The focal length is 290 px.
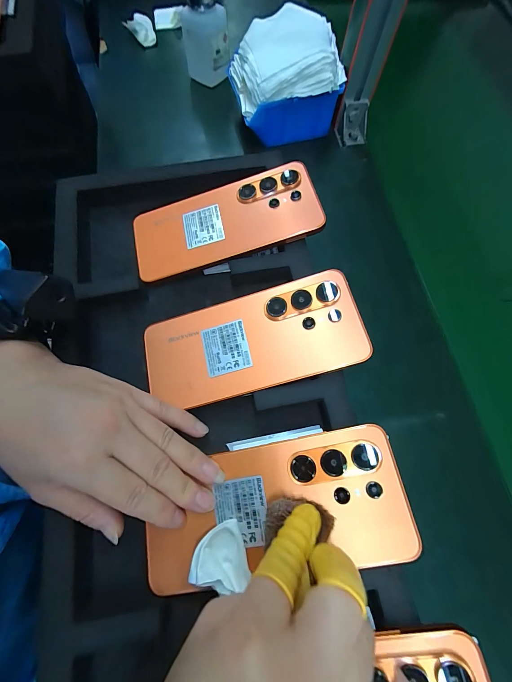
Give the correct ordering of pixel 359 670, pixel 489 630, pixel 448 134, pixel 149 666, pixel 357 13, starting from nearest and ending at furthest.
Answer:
pixel 359 670 < pixel 149 666 < pixel 489 630 < pixel 357 13 < pixel 448 134

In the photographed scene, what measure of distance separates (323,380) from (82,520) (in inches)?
7.04

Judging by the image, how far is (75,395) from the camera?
17.6 cm

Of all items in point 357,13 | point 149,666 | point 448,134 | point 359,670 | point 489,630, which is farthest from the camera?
point 448,134

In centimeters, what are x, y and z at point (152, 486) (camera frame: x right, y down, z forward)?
(-6.3, 8.8, 17.8)

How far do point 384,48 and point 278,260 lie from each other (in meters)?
0.329

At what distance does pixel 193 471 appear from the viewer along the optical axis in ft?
0.640

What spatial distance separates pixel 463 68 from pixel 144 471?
1172 mm

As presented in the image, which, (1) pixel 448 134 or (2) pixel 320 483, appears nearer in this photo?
(2) pixel 320 483

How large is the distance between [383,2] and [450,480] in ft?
1.632

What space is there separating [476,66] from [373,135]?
0.288m

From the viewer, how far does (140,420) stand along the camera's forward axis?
0.187 metres

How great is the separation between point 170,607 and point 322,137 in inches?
21.42

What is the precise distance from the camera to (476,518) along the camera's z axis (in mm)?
274

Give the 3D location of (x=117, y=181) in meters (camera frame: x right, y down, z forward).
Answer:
(-0.135, -0.156, 0.287)

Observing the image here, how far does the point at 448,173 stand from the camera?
0.979m

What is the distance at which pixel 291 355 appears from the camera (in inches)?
8.64

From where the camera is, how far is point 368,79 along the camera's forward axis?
38.2cm

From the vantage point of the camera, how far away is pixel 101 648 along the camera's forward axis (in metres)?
0.167

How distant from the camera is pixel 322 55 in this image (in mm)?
340

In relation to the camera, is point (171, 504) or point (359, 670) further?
point (171, 504)

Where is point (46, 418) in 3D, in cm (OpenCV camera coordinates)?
(-11.7, 4.4, 16.5)

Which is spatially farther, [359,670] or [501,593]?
[501,593]
